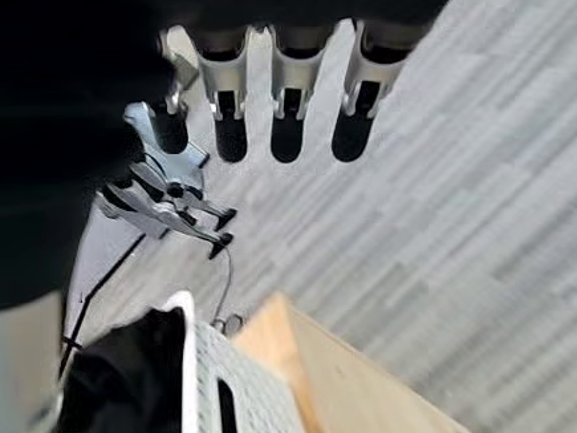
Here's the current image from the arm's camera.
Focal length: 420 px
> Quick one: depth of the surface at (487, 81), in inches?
Approx. 50.2 inches.
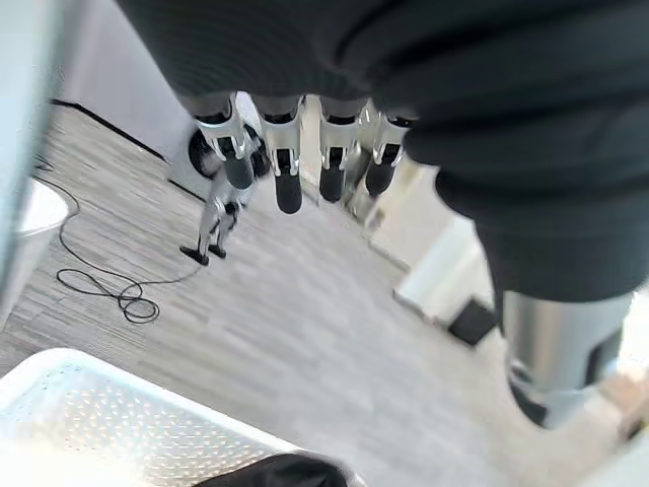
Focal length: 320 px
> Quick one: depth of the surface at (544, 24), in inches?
Approx. 1.8 inches.
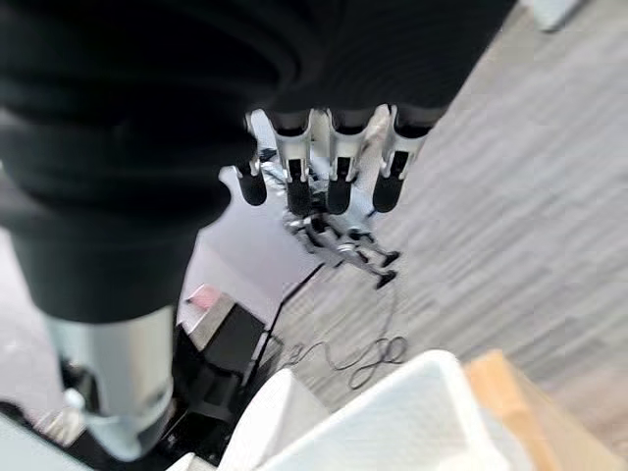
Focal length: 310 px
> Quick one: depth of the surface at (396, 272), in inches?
Approx. 75.1 inches.
